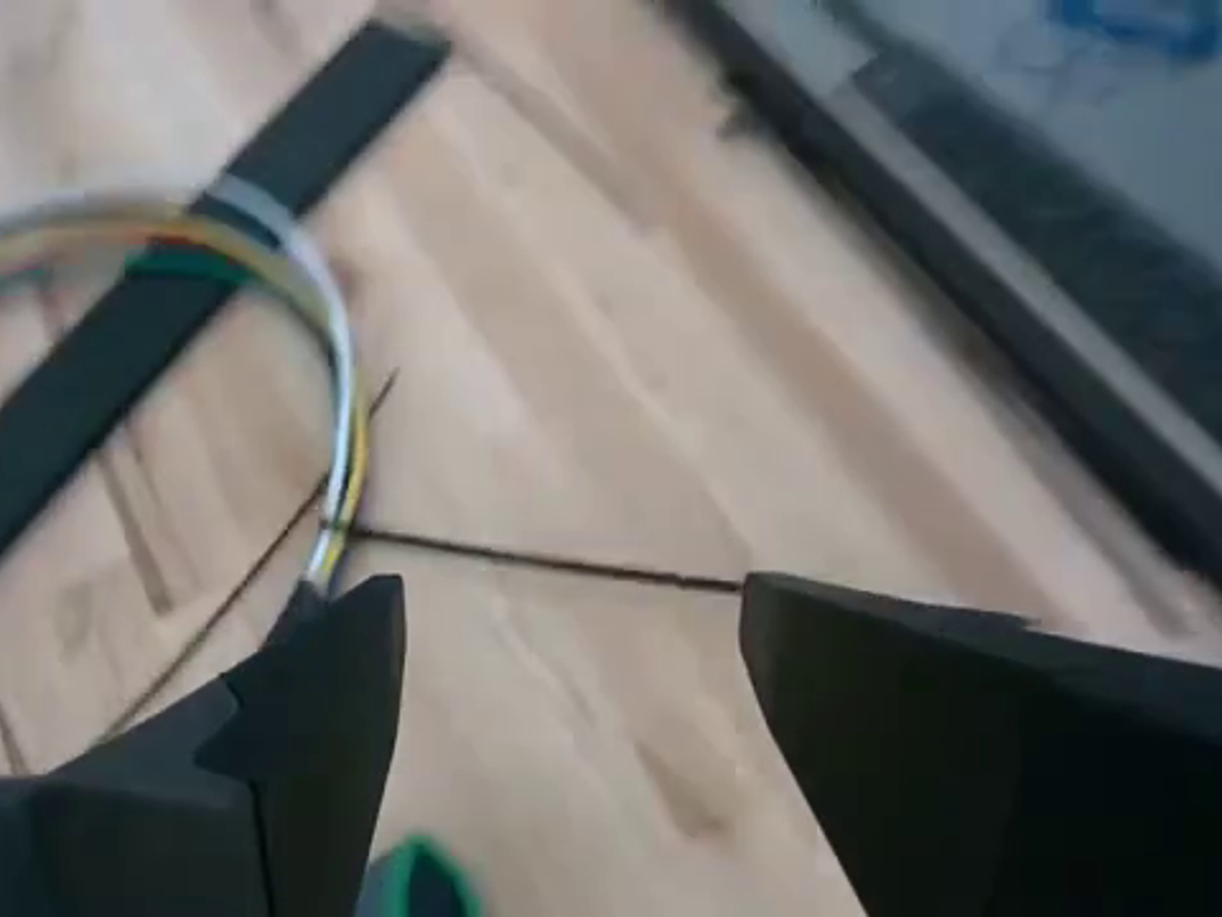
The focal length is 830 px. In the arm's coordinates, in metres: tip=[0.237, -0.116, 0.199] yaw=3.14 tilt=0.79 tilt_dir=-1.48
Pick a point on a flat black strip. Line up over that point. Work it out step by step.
Flat black strip: at (62, 434)
Spot straight below the gripper: (576, 750)
Error right in the picture ≈ -0.223 m
Error up in the picture ≈ 0.135 m
Picture right, in the arm's axes = (cos(yaw), sin(yaw)) = (cos(3.14), sin(3.14)) = (-1.000, 0.002)
Picture up, in the arm's axes = (-sin(yaw), cos(yaw)) = (-0.002, -1.000)
Move = error right × picture right + error up × picture up = -0.223 × (-1.000, 0.002) + 0.135 × (-0.002, -1.000) = (0.223, -0.135) m
New position = tip + move = (0.237, -0.116) + (0.223, -0.135) = (0.460, -0.251) m
Length of the move = √(0.223² + (-0.135)²) = 0.261 m
Lined up before moving (within 0.02 m)? 0.261 ≥ 0.02, so no
